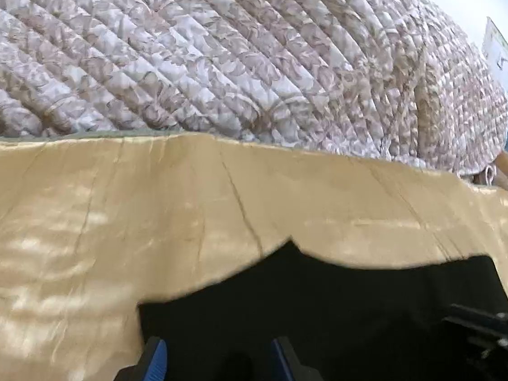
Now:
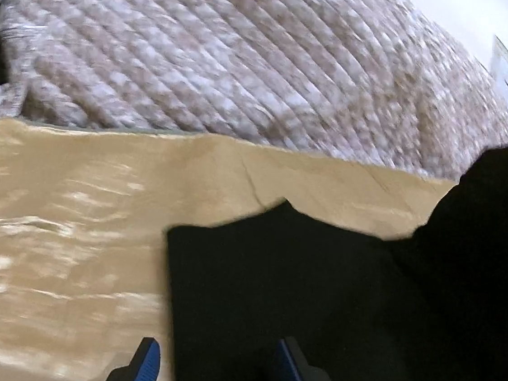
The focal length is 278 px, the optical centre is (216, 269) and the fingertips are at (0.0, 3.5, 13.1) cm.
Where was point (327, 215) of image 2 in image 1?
[333, 241]
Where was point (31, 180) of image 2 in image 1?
out of view
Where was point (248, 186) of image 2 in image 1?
[235, 200]
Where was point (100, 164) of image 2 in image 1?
[59, 187]
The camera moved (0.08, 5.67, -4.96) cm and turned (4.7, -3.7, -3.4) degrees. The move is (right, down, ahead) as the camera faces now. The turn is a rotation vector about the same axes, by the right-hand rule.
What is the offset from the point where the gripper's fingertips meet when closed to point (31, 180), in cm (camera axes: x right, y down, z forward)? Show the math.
In image 1: out of view, so can't triangulate
Depth by eye ≈ 24.0 cm
Right of the camera ≈ -19.9 cm
Down from the camera ≈ -9.6 cm
Offset = (right, down, depth) − fingertips = (-19.9, -9.6, 24.0) − (0.0, 3.5, 13.1) = (-19.9, -13.1, 10.9) cm
Between the fingers? no
